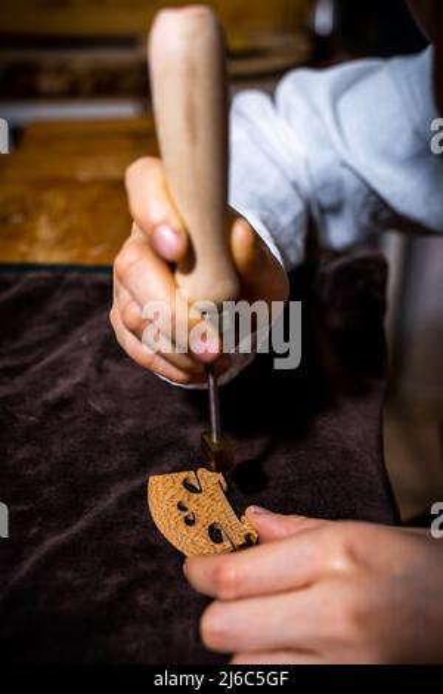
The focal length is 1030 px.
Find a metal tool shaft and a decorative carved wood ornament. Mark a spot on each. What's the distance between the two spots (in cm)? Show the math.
Metal tool shaft: at (214, 403), depth: about 39.0 cm
Decorative carved wood ornament: at (197, 513), depth: about 39.8 cm
Offset in the image plane: about 4.3 cm
Depth offset = 39.8 - 39.0 = 0.8 cm
Total distance = sqrt(offset in the image plane^2 + depth offset^2) = sqrt(4.3^2 + 0.8^2) = 4.4 cm
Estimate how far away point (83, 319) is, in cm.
52.0
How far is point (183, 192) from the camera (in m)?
0.351
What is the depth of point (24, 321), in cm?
51.8
